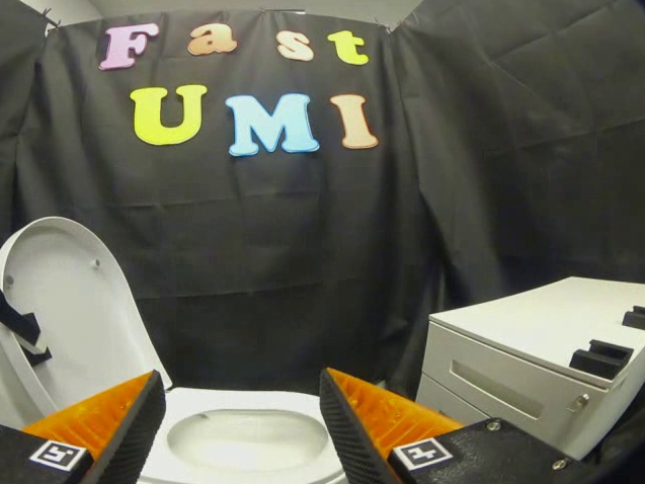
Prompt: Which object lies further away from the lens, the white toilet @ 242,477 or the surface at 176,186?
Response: surface at 176,186

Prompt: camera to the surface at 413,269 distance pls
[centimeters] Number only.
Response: 131.9

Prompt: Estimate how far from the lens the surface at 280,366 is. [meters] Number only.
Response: 1.199

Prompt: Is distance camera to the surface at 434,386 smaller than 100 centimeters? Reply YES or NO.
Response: YES

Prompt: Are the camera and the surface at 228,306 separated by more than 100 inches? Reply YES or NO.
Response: NO

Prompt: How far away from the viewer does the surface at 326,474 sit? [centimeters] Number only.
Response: 34.4

